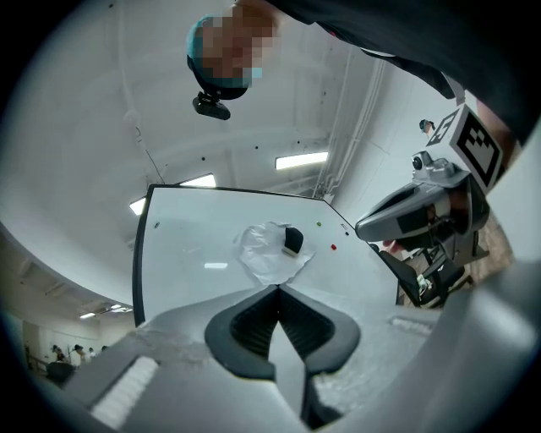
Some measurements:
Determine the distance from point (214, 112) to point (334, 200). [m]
Around 4.20 m, point to point.

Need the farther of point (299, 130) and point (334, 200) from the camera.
That's point (334, 200).

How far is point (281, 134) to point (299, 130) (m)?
I'd say 0.48 m.

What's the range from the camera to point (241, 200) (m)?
About 0.54 m.

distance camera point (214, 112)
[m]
It's roughly 0.24 m from the lens.

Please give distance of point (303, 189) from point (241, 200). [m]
roughly 3.45 m

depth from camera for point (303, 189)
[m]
Point (303, 189) sits about 3.73 m away.

